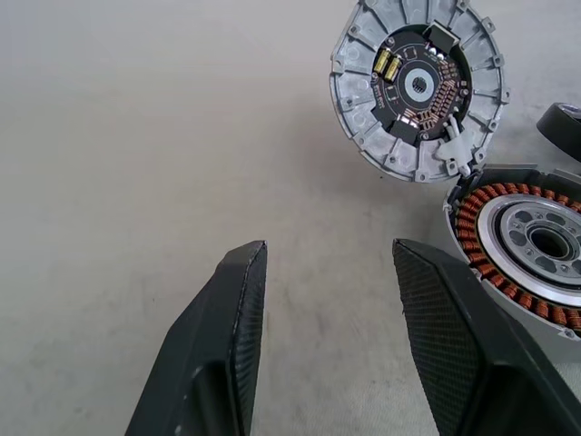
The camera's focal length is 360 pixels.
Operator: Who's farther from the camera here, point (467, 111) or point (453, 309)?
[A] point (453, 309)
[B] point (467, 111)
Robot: [B]
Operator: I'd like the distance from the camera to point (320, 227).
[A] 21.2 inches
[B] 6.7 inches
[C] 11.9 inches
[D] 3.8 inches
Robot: [B]
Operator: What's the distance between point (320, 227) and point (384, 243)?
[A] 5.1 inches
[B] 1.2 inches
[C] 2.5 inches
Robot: [B]
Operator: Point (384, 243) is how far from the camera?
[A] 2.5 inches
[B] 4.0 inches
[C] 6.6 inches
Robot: [C]
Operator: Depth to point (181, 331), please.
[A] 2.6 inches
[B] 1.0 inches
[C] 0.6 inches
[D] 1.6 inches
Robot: [A]
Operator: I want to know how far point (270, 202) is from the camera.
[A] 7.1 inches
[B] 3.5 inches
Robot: [A]
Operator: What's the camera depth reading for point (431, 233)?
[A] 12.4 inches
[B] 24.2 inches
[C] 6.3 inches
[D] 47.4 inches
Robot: [C]
